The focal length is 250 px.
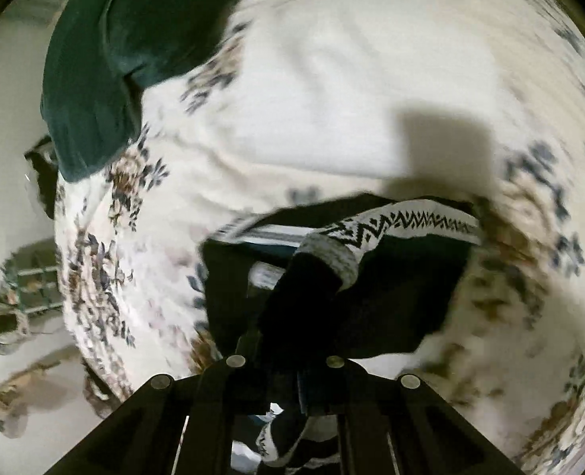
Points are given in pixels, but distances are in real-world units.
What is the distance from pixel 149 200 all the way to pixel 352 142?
341mm

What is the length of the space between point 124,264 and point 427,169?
52.8cm

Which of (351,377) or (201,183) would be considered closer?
(351,377)

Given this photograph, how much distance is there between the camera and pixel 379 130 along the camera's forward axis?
199 mm

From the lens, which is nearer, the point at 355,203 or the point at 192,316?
the point at 355,203

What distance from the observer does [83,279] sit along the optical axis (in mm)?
500

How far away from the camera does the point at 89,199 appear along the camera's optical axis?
467 millimetres

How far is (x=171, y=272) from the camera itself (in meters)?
0.35

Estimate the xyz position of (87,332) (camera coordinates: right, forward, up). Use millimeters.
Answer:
(-665, 532, -299)

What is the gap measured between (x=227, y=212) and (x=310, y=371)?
0.26 m

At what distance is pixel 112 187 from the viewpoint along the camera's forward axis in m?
0.42

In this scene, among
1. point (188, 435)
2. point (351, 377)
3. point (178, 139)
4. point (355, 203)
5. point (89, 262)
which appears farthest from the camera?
point (89, 262)

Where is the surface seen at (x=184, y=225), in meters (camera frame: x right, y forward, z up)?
(-0.159, 0.336, 0.019)

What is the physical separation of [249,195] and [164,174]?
0.562 feet

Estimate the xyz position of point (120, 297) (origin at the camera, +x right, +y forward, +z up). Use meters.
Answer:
(-0.378, 0.425, -0.128)

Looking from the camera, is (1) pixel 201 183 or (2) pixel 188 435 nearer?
(2) pixel 188 435

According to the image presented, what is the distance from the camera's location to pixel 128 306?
414mm

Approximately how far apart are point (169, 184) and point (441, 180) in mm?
372

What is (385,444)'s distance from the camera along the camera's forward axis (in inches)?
1.46

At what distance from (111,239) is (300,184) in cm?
43.8

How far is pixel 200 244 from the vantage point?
12.79 inches

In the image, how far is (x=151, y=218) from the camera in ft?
1.20

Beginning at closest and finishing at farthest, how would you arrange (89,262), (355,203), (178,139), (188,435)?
(188,435) → (355,203) → (178,139) → (89,262)
